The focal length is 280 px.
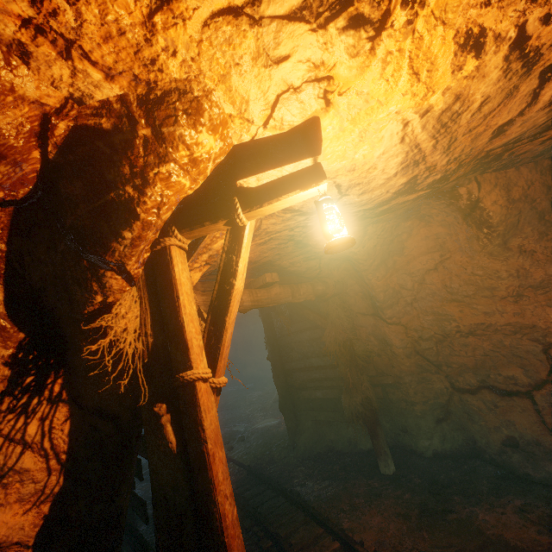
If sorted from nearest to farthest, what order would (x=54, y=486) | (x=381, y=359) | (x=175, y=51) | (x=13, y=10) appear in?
(x=13, y=10), (x=175, y=51), (x=54, y=486), (x=381, y=359)

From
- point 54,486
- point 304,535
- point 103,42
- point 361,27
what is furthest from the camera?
point 304,535

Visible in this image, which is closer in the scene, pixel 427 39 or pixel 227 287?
pixel 427 39

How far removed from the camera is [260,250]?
4488 millimetres

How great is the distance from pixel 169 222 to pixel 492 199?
4439 millimetres

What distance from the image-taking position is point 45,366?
1.94 meters

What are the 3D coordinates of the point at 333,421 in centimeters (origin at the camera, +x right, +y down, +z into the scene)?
(142, 359, 682)

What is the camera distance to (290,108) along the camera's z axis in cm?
189

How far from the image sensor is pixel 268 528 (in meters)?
4.53

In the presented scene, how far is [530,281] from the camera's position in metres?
4.10

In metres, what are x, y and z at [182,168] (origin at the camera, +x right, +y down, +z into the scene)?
(-0.61, -0.70, 1.79)

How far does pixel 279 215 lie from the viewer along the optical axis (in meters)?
3.43

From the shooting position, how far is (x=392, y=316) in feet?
18.2

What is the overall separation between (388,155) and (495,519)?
510cm

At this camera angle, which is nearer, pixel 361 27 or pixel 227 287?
pixel 361 27

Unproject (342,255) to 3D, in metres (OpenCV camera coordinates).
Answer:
(1.34, -0.41, 5.55)

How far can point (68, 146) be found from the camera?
1.61 m

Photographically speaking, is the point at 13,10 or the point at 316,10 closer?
the point at 13,10

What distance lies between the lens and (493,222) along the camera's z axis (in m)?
4.10

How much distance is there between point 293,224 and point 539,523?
511 cm

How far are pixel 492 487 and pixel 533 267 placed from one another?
3.56 metres

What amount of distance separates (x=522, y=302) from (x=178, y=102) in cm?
524

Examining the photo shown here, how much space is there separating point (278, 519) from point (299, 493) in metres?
0.79
